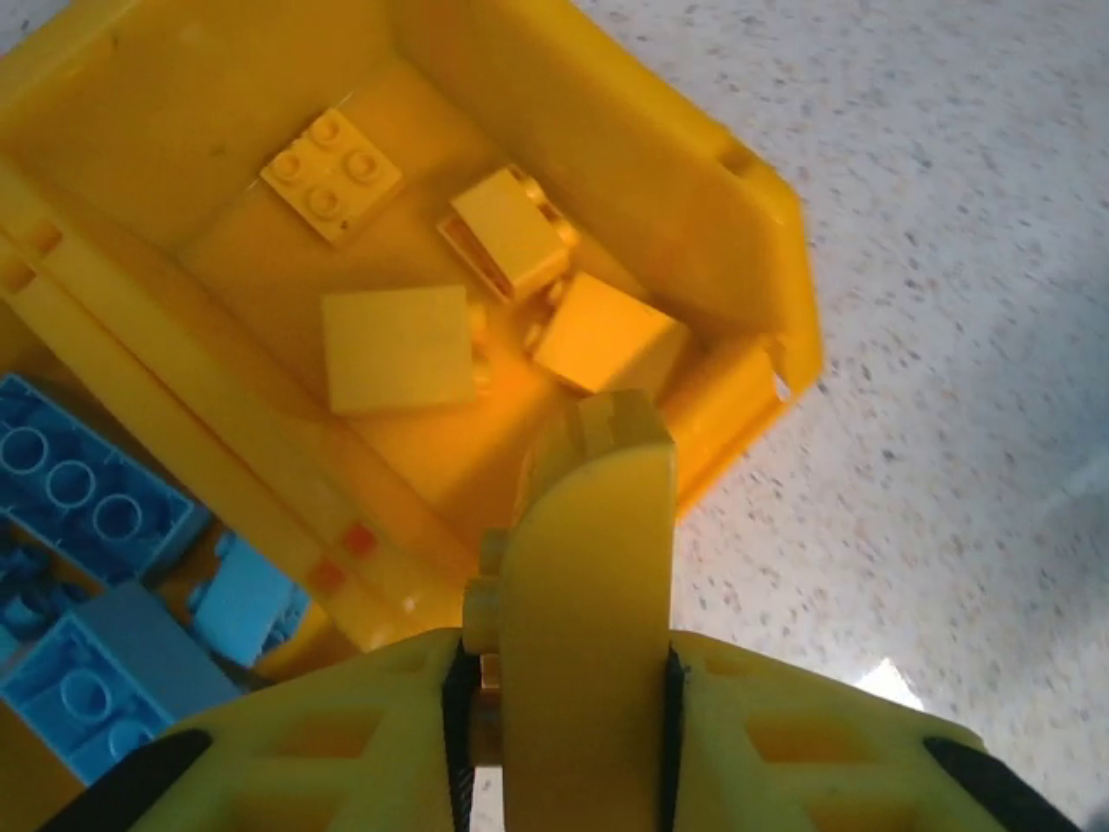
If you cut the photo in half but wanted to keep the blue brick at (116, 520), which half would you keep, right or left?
Left
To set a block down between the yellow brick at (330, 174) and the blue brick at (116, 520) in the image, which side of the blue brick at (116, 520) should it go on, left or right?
Right
